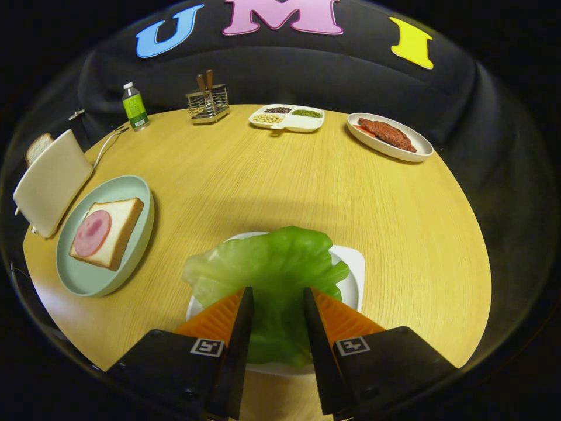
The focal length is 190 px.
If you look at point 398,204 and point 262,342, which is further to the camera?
point 398,204

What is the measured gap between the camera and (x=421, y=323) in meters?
0.112

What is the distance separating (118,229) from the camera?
0.166m

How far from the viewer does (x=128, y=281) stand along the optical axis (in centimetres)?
14.5

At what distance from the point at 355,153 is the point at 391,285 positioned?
26.0 cm

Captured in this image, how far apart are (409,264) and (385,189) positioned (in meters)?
0.130

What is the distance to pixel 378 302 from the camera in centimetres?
13.6

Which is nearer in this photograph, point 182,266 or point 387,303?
point 387,303

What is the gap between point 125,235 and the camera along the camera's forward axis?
0.172 metres

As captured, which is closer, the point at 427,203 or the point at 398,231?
the point at 398,231

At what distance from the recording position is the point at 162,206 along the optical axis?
222 millimetres

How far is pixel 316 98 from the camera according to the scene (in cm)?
49.2

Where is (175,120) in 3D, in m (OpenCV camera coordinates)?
(-0.332, -0.334, 0.479)

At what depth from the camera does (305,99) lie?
0.502 metres

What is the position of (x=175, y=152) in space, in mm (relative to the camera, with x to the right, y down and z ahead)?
(-208, -134, 326)

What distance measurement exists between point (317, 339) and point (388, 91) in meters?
0.675

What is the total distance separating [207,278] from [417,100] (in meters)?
0.734

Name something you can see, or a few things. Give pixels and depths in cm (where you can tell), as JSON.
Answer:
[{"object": "bread slice", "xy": [38, 147]}, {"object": "white tray", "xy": [353, 275], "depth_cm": 15.4}, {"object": "large green lettuce leaf", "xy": [270, 268], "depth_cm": 14.7}, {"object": "cream toaster", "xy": [50, 181]}, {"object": "pale green plate", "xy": [83, 280]}, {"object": "green-labelled bottle", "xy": [134, 106]}]
